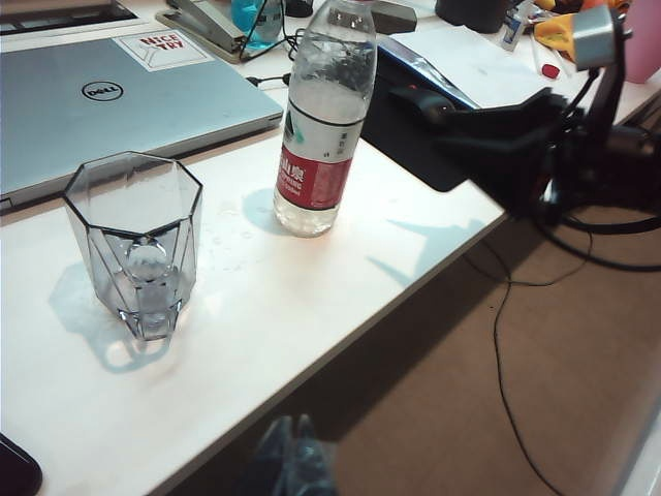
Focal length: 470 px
Prompt: How far should the end effector advance along its axis to be level with the black phone? Report lengths in centimeters. Tell me briefly.
Response: Close to 10.0 cm.

Prompt: How far ahead of the fingertips is the bottle @ <332, 83>, measured along the gripper's pointing direction? Report lengths in centimeters. Tell me briefly.
Response: About 27.5 cm.

Prompt: alignment move for the black phone? Report lengths in centimeters. Answer in a sentence.
Response: Go 16.9 cm to the left and 15.2 cm down.

Prompt: How far above or below the gripper's pointing line is the bottle @ <332, 83> in the wrist camera image? Report lengths in centimeters. Answer in a sentence.
Response: That's 2.2 cm up, gripper frame.

